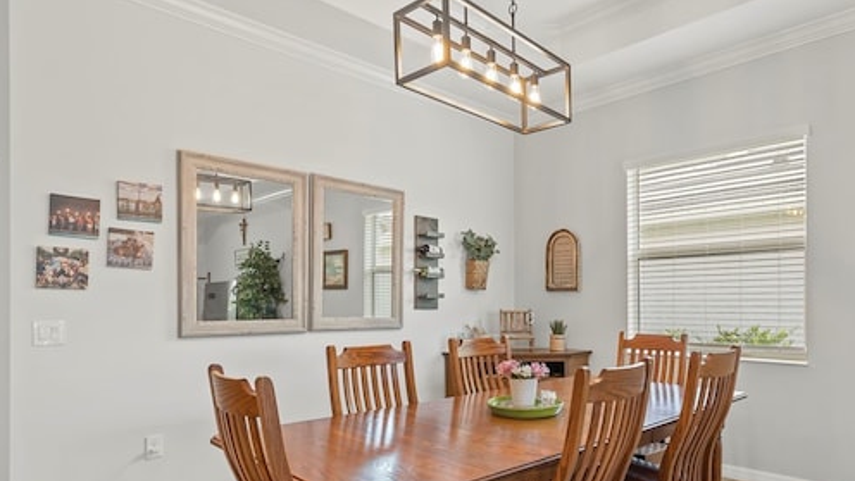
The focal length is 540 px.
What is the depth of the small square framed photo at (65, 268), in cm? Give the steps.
Opposite edges: (35, 268), (89, 268)
True span ~ 26.6 cm
Apparent span = 89 - 35 = 54 px
Depth = focal length * true span / apparent span = 540 * 26.6 / 54 = 266.0 cm
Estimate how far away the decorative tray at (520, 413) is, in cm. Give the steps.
Opposite edges: (487, 406), (562, 410)
True span ~ 31.5 cm
Apparent span = sqrt((562 - 487)**2 + (410 - 406)**2) = 75 px
Depth = focal length * true span / apparent span = 540 * 31.5 / 75 = 226.8 cm
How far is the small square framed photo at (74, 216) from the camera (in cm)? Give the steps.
Opposite edges: (48, 216), (100, 216)
True span ~ 26.1 cm
Apparent span = 100 - 48 = 52 px
Depth = focal length * true span / apparent span = 540 * 26.1 / 52 = 271.0 cm
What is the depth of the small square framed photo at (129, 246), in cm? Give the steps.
Opposite edges: (106, 248), (154, 248)
True span ~ 25.4 cm
Apparent span = 154 - 106 = 48 px
Depth = focal length * true span / apparent span = 540 * 25.4 / 48 = 285.8 cm
